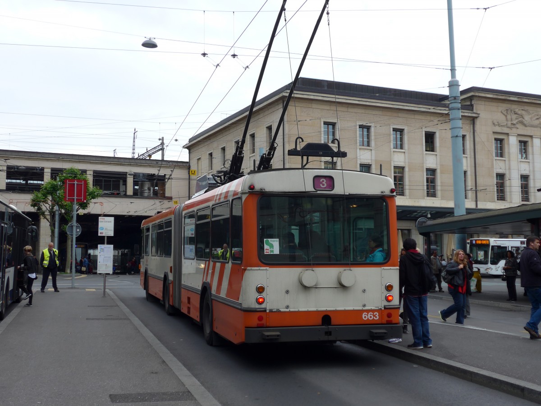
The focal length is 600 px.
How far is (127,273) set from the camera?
53531 mm

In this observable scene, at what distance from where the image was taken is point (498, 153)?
48.8 metres

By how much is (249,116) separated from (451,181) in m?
39.4

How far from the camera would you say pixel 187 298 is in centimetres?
1217

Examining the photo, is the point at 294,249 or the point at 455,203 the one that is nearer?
the point at 294,249

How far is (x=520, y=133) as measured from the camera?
4928 centimetres

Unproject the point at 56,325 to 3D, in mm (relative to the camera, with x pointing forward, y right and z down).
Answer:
(12641, -4492, 2574)

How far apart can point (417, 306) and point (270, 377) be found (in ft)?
8.93

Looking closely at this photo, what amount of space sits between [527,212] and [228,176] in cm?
985

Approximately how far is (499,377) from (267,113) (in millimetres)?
38818

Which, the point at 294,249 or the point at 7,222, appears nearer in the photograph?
the point at 294,249

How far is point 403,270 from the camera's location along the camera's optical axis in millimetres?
9250

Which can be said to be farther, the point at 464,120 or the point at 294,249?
the point at 464,120

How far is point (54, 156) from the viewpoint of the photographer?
5594 centimetres

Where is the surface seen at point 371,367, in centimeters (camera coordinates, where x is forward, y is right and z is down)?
(838, 141, 228)

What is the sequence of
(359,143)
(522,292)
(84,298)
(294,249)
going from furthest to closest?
(359,143)
(522,292)
(84,298)
(294,249)

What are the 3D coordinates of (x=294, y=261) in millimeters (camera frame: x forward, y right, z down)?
(8281, 331, 808)

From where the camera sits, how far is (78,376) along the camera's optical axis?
7.68 metres

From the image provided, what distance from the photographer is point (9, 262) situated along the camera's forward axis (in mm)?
13812

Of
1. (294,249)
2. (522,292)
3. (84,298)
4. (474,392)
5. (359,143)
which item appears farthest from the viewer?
(359,143)

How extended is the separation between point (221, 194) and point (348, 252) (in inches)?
90.8

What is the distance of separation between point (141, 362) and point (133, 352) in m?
0.90

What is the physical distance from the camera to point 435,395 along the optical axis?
676 cm
